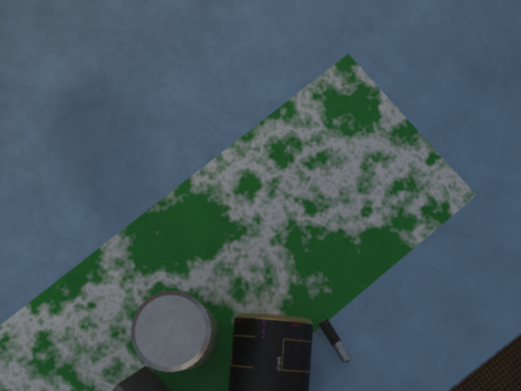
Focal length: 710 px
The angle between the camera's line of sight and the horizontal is 77°.
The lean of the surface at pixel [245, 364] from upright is 52°.
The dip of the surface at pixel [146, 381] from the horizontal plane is 74°.
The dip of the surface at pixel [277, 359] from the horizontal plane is 8°.
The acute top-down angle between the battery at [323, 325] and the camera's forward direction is 31°.
